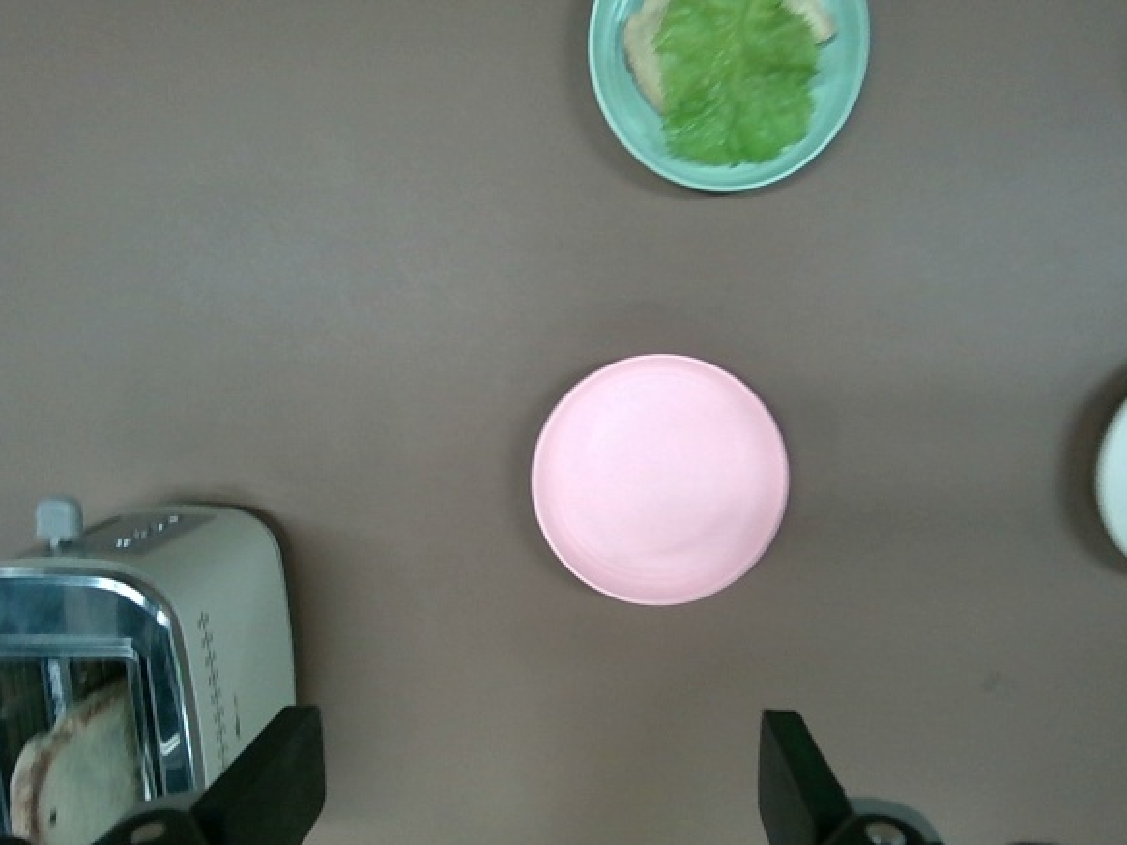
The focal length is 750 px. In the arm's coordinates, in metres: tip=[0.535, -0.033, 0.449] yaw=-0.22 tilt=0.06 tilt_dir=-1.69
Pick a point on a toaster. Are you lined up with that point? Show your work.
Toaster: pixel (153, 608)
Where the gripper would land: (572, 466)
Offset right in the image ≈ -0.253 m
Offset up in the image ≈ -0.060 m
Image right, in the arm's axes = (cos(yaw), sin(yaw)) = (cos(-0.22), sin(-0.22)) = (0.976, -0.218)
Image up, in the arm's axes = (-sin(yaw), cos(yaw)) = (0.218, 0.976)
Move = offset right × image right + offset up × image up = -0.253 × (0.976, -0.218) + (-0.060) × (0.218, 0.976) = (-0.260, -0.003) m
New position = tip + move = (0.535, -0.033) + (-0.260, -0.003) = (0.275, -0.036) m
Distance to move = √((-0.260)² + (-0.003)²) = 0.260 m
Lined up (within 0.02 m)? 0.260 ≥ 0.02, so no
